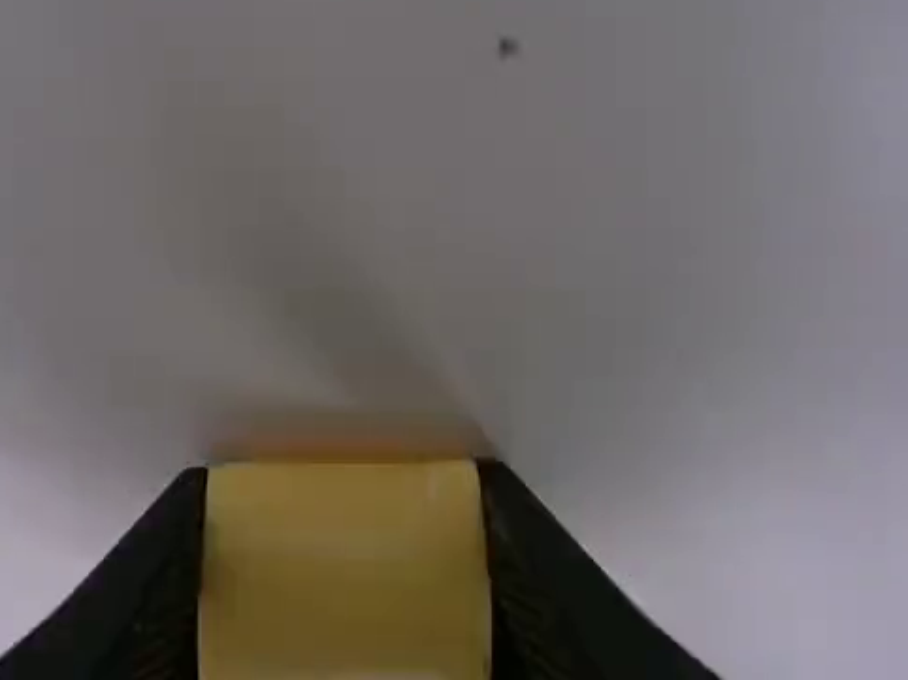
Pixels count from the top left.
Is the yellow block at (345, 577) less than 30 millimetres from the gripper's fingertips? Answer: Yes
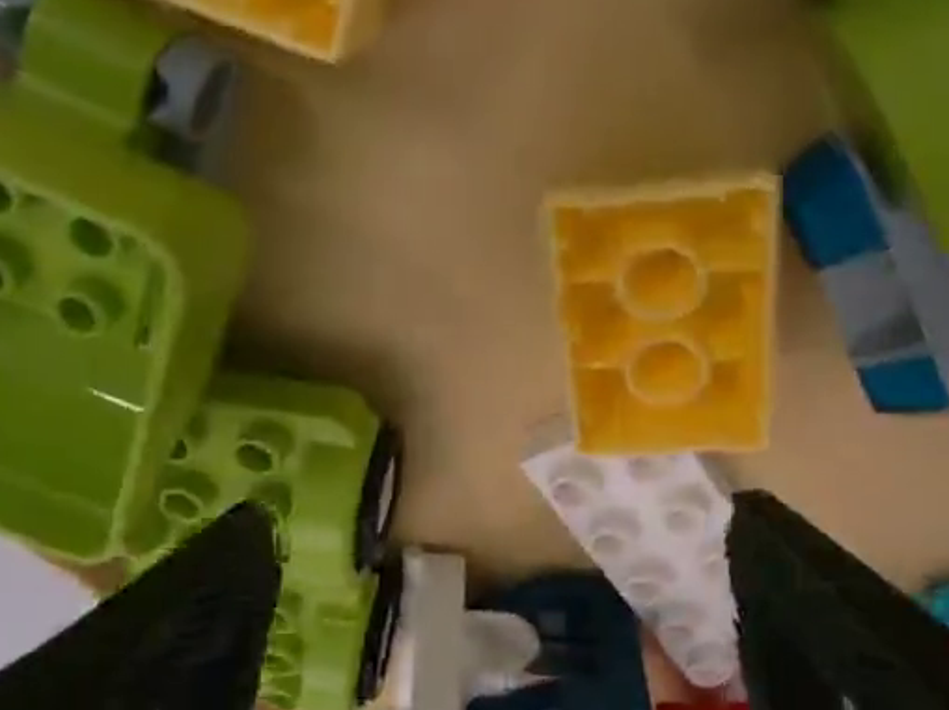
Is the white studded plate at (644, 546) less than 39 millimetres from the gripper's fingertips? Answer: No
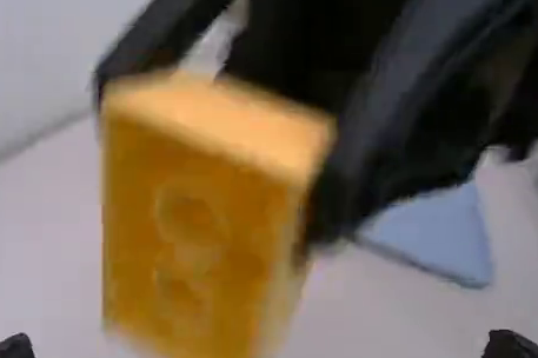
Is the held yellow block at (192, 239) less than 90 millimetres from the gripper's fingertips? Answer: Yes
